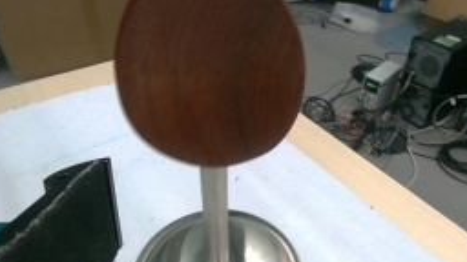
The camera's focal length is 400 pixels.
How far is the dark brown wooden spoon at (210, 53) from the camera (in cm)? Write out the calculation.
Physical size ~ 7.0 cm
Edge pixels: (115, 53), (301, 53)
Size in pixels = 301 - 115 = 186 px
Depth = focal length * physical size / size in pixels = 400 * 7.0 / 186 = 15.1 cm
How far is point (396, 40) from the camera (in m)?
2.39
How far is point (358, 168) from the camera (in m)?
0.48
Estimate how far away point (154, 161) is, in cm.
46.1
